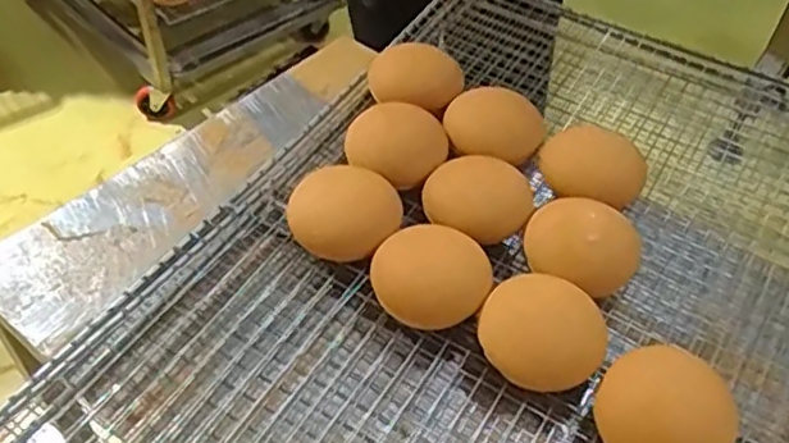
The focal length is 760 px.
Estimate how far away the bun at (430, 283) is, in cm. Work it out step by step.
Opposite edges: (369, 277), (493, 277)
Physical span ≈ 10.4 cm
Span in pixels = 493 − 369 = 124 px
Distance from the camera = focal length × physical span ÷ span in pixels = 760 × 10.4 ÷ 124 = 63.7 cm
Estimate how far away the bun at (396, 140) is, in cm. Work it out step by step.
Opposite edges: (343, 145), (449, 145)
Physical span ≈ 10.2 cm
Span in pixels = 449 − 343 = 106 px
Distance from the camera = focal length × physical span ÷ span in pixels = 760 × 10.2 ÷ 106 = 73.1 cm
